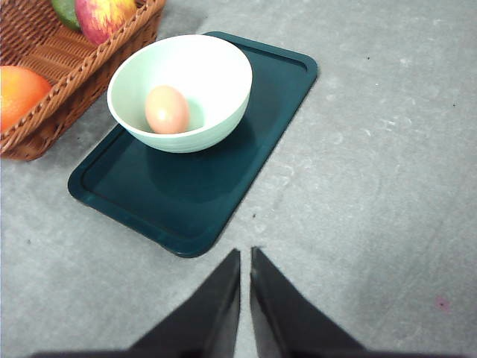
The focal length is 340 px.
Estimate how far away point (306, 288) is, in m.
0.27
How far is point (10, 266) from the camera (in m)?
0.29
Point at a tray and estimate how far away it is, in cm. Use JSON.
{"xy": [223, 186], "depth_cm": 31.5}
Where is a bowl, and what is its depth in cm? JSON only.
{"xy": [216, 75], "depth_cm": 34.1}
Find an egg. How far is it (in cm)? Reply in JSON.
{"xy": [166, 109], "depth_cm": 31.4}
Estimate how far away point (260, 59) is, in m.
0.41
